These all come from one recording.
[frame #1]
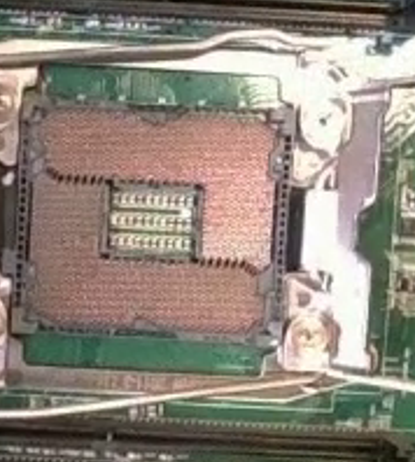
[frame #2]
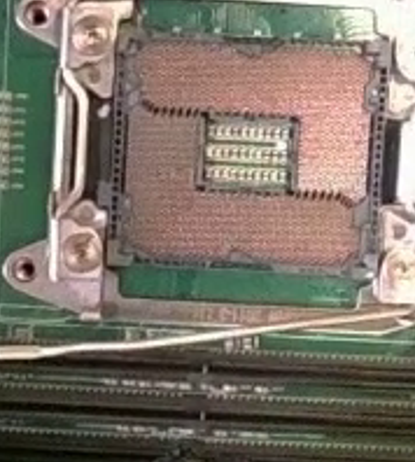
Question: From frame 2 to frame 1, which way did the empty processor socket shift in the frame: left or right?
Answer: left

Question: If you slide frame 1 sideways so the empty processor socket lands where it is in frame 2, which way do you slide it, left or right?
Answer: right

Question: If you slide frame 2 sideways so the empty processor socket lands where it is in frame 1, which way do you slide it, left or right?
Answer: left

